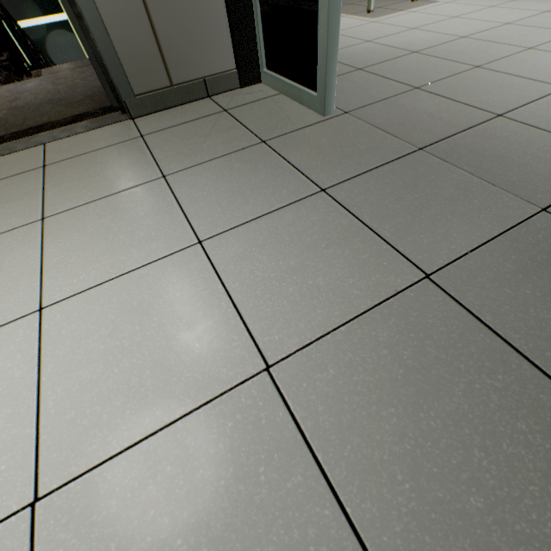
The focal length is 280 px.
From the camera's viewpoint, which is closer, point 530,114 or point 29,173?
point 530,114

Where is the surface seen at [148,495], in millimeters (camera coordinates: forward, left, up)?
(511, 235, -408)

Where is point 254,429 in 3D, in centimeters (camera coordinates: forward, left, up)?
(56, 4, -31)

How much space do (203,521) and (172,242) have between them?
75 cm

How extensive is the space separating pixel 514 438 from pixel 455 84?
1.84m

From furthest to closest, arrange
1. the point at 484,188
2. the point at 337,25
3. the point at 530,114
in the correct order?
the point at 530,114 → the point at 337,25 → the point at 484,188

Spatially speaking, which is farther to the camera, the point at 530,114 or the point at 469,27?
the point at 469,27

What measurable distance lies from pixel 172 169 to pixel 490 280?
1271 millimetres

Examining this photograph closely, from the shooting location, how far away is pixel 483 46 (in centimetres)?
195

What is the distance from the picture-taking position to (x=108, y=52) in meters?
1.44

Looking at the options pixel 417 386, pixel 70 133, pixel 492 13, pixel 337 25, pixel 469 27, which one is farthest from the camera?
pixel 492 13

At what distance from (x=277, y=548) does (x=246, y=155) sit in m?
1.31

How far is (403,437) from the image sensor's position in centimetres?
53

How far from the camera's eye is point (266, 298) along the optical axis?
764mm

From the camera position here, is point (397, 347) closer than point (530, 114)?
Yes

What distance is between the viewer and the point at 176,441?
563 mm

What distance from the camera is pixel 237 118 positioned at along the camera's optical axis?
1553 mm

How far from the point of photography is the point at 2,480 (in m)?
0.55

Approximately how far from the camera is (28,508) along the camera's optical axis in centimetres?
52

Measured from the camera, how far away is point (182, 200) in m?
1.10

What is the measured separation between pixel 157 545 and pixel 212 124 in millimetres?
1686

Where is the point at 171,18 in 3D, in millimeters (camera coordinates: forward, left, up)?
(1485, 559, 1386)

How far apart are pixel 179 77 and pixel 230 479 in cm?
202
